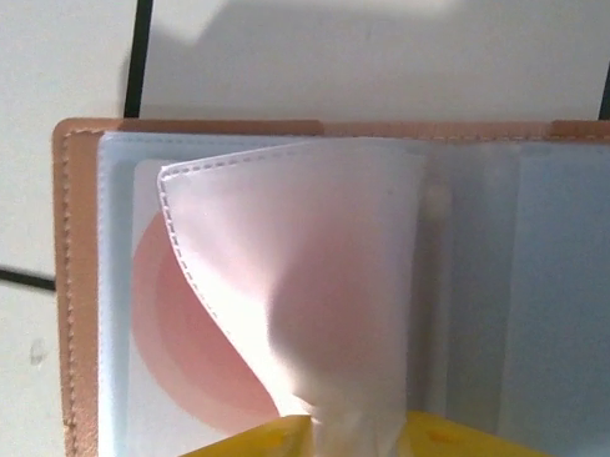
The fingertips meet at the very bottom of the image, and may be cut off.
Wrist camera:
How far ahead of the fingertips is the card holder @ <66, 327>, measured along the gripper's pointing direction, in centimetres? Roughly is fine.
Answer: 3cm
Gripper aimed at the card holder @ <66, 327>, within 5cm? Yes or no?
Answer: No
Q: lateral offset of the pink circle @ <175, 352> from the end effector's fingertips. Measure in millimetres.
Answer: 40mm to the left
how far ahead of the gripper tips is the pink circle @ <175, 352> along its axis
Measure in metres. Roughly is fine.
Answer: 0.02m
